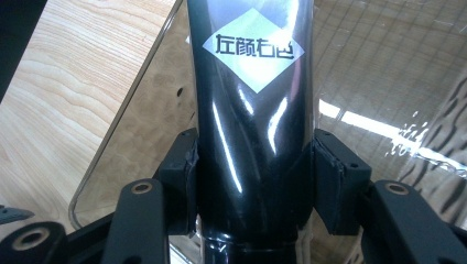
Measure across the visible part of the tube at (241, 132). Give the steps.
Physical size ≈ 3.7 cm
Opposite edges: (199, 132), (311, 132)
Apparent size = 311 - 199 = 112 px
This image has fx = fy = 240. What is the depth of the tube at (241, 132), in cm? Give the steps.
Depth = focal length × physical size / apparent size = 240 × 3.7 / 112 = 7.9 cm
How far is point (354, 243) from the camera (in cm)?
15.3
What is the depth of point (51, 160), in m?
0.27
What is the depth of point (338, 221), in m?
0.07
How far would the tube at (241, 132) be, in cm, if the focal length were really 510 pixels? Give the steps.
Depth = focal length × physical size / apparent size = 510 × 3.7 / 112 = 16.8 cm
